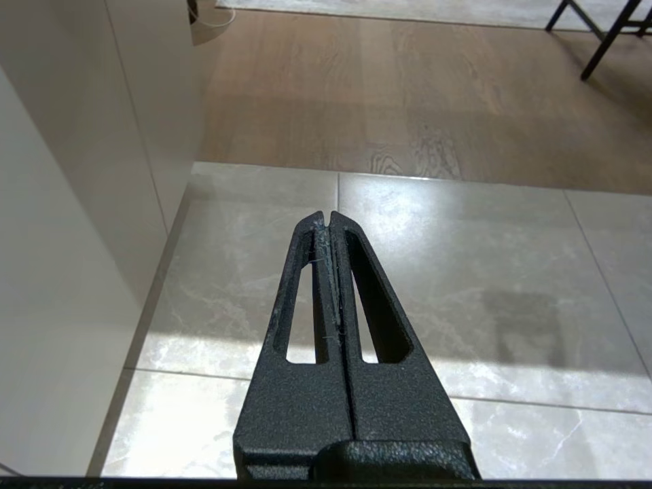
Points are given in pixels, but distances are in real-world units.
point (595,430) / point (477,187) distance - 64.3 cm
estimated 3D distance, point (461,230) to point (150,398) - 80.1 cm
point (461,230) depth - 112.7 cm
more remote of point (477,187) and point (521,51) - Point (521,51)
